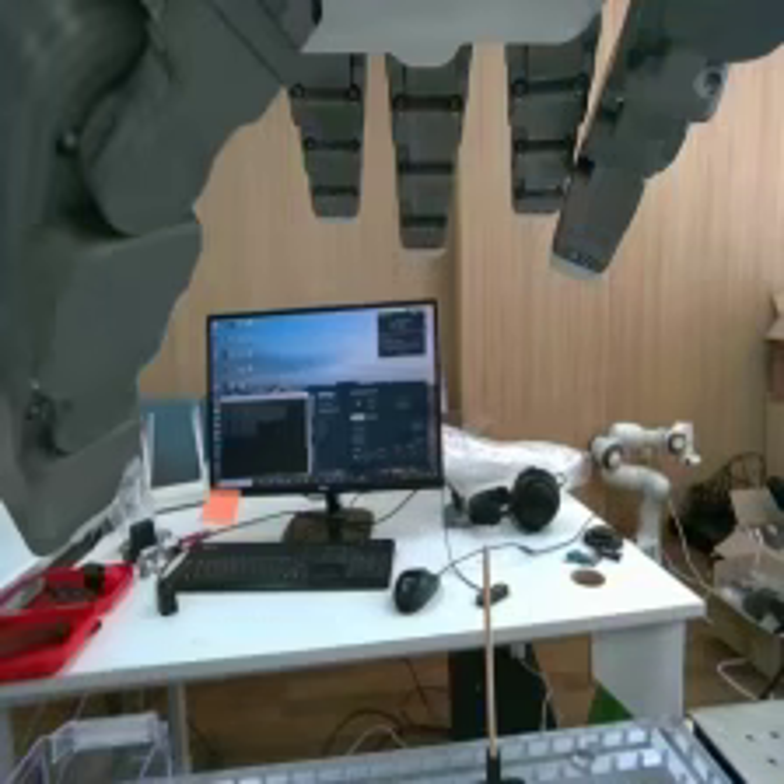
Question: Please estimate the real-world length of the monitor, taking its longest visible dimension.
Answer: 0.540 m.

Question: At what distance from the camera does the monitor appear?
Answer: 1.105 m.

